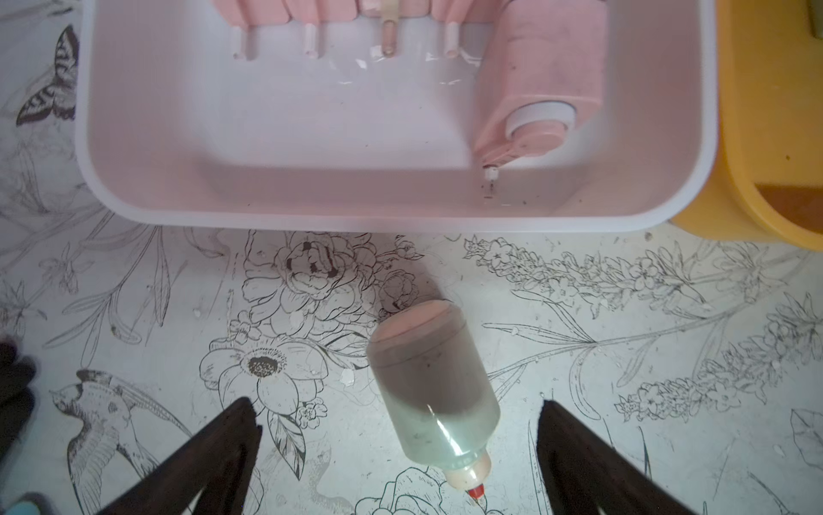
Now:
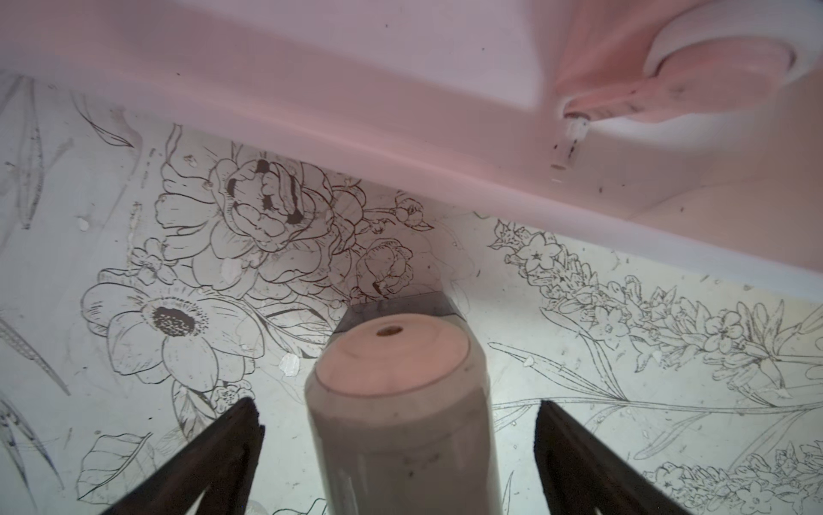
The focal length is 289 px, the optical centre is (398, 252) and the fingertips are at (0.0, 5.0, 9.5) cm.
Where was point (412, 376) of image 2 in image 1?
[419, 319]
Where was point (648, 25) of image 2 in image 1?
[500, 119]
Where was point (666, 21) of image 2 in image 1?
[505, 118]
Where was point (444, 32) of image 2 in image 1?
[401, 140]
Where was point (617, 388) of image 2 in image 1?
[584, 334]
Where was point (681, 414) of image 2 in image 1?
[638, 342]
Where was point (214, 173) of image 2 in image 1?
[277, 258]
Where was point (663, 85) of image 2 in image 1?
[517, 144]
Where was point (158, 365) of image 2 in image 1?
[256, 401]
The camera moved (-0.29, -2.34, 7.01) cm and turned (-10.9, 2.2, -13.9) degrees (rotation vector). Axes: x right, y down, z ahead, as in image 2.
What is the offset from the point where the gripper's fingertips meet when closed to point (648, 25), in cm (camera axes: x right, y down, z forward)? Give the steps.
In image 1: (500, 119)
Lens distortion: small
Corrected for the turn = (500, 119) rotated by (10.9, -2.2, 13.9) degrees = (536, 80)
Shift in x = 536 - 648 = -112 px
Pixels from centre = 536 - 398 = 138 px
Depth = (focal length * move right - pixels from centre * move ahead) / shift = (289 * (-0.29) - 138 * 7.01) / (-112) = (-83.81 - 967.38) / (-112) = -1051.19 / (-112) = 9.4 cm
Right of the camera: about 8.2 cm
Down from the camera: about -6.9 cm
Offset = (right, down, depth) - fingertips = (8.2, -6.9, 9.4) - (0.0, 5.0, 9.5) = (8.2, -11.9, -0.1) cm
Between the fingers? no
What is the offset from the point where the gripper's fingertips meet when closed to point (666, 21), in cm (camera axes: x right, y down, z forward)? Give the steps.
In image 1: (505, 118)
Lens distortion: small
Corrected for the turn = (505, 118) rotated by (10.9, -2.2, 13.9) degrees = (542, 80)
Shift in x = 542 - 666 = -124 px
Pixels from centre = 542 - 398 = 144 px
Depth = (focal length * move right - pixels from centre * move ahead) / shift = (289 * (-0.29) - 144 * 7.01) / (-124) = (-83.81 - 1009.44) / (-124) = -1093.25 / (-124) = 8.8 cm
Right of the camera: about 8.2 cm
Down from the camera: about -6.6 cm
Offset = (right, down, depth) - fingertips = (8.2, -6.6, 8.8) - (0.0, 5.0, 9.5) = (8.2, -11.6, -0.7) cm
Between the fingers? no
